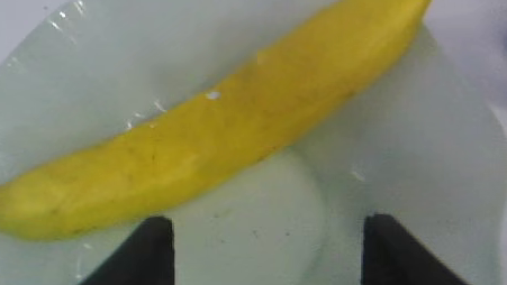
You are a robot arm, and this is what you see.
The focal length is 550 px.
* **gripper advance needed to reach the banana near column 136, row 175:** 0.084 metres.
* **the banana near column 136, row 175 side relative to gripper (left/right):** Left.
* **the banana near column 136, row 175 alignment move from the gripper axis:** Left 0.049 metres, down 0.025 metres.
